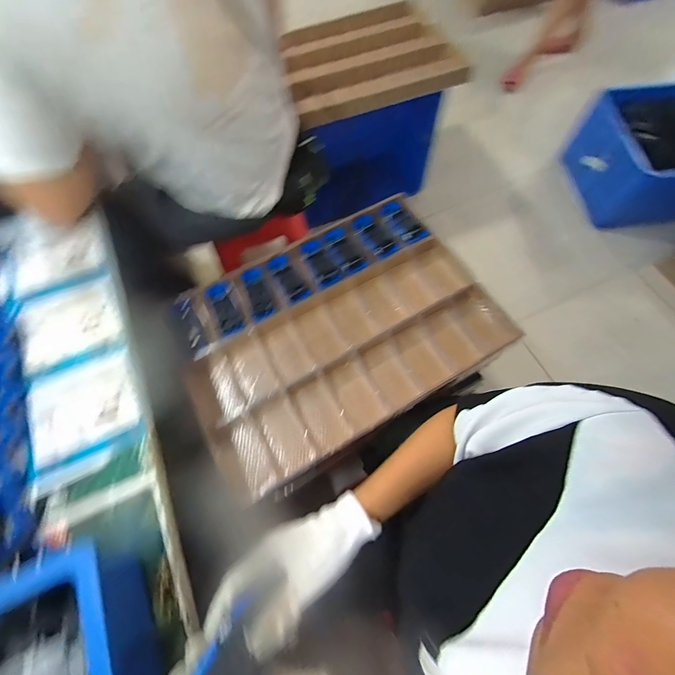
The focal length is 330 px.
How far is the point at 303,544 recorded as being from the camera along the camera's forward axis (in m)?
0.317

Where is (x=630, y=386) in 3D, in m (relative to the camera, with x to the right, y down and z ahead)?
(1.444, 0.243, 1.630)

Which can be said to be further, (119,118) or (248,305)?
(248,305)

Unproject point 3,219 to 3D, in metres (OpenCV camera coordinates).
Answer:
(-0.574, -0.202, 0.569)

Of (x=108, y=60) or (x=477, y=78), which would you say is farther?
(x=477, y=78)

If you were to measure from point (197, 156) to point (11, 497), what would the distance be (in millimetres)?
578

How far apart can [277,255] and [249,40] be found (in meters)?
0.377

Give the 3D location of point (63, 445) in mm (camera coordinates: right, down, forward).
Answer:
(-366, 144, 442)

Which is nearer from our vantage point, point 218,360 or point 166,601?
point 166,601

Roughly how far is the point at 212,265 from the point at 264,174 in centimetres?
40.6

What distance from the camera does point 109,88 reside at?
48.4 cm

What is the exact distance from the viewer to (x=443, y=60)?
1.009 m

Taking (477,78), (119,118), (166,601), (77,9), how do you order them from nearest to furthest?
(166,601), (77,9), (119,118), (477,78)

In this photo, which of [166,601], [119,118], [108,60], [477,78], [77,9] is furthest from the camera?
[477,78]

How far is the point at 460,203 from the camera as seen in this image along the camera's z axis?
5.541ft

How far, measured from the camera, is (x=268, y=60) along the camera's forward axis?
63.9 centimetres

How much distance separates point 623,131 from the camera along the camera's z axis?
4.353ft

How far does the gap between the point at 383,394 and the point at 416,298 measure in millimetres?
238

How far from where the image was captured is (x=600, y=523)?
0.190 m

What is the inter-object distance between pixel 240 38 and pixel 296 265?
0.401 meters

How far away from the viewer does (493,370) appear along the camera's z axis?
4.538ft

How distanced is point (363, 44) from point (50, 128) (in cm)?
99.2

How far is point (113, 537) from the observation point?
0.402 meters
